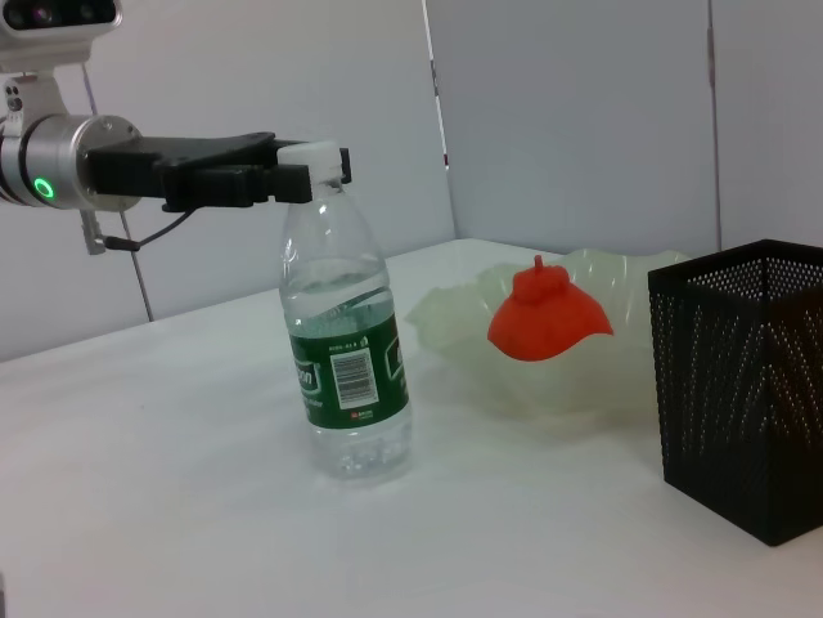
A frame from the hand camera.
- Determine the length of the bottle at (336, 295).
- 7.0 inches
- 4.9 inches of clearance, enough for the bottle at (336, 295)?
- Yes
